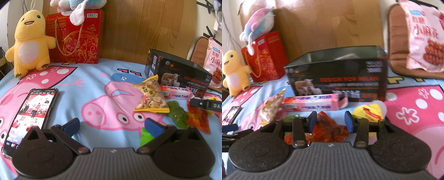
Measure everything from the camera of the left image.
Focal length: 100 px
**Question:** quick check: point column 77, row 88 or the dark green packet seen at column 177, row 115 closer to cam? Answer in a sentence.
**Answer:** Measured from the camera, the closer of point column 77, row 88 and the dark green packet seen at column 177, row 115 is the dark green packet seen at column 177, row 115.

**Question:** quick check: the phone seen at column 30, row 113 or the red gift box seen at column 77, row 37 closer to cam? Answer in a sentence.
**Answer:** Measured from the camera, the closer of the phone seen at column 30, row 113 and the red gift box seen at column 77, row 37 is the phone.

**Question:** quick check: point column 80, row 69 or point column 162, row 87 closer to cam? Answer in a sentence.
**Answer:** Measured from the camera, the closer of point column 80, row 69 and point column 162, row 87 is point column 162, row 87.

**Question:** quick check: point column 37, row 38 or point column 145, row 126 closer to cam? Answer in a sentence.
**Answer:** Measured from the camera, the closer of point column 37, row 38 and point column 145, row 126 is point column 145, row 126.

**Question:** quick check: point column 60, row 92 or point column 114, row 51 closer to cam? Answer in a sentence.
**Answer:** Measured from the camera, the closer of point column 60, row 92 and point column 114, row 51 is point column 60, row 92.

